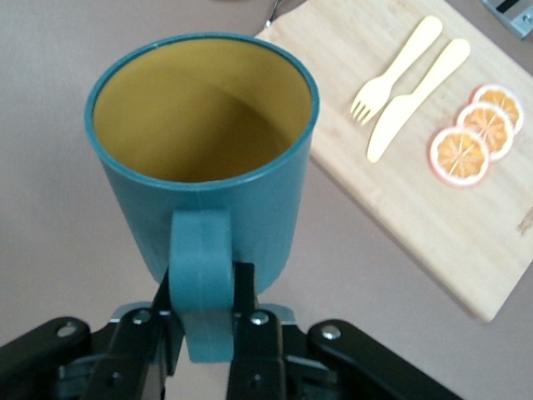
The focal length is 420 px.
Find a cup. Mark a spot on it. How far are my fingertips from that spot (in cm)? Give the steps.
Where the fingertips would meet: at (210, 303), depth: about 16.4 cm
Cup: at (201, 120), depth: about 18.3 cm
Forward = object depth - fingertip depth = 18.3 - 16.4 = 1.9 cm
Right of the fingertips: about -0.5 cm
Down from the fingertips: about -7.3 cm
Distance = sqrt(forward^2 + right^2 + down^2) = sqrt(1.9^2 + (-0.5)^2 + (-7.3)^2) = 7.6 cm
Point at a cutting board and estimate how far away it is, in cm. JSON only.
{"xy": [476, 237], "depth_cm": 37.9}
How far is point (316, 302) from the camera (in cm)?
35.7
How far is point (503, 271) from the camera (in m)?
0.374
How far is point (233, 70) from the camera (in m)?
0.170
